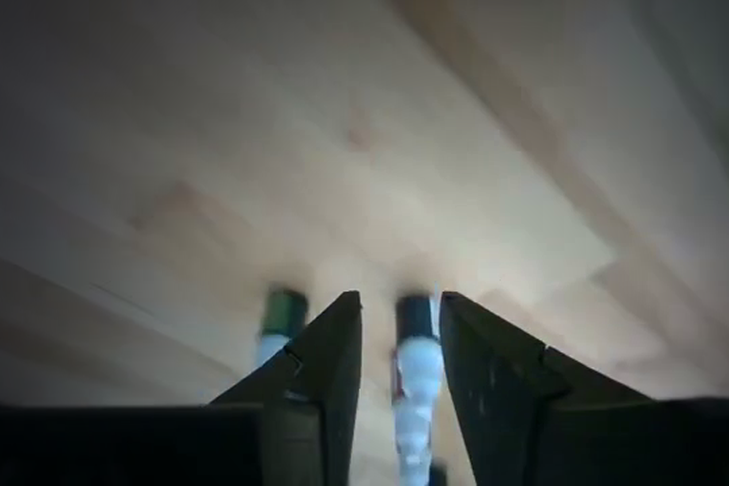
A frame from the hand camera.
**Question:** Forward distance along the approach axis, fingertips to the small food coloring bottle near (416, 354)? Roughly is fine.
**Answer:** 46 mm

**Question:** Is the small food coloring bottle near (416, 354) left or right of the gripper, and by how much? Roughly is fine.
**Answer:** right by 7 mm

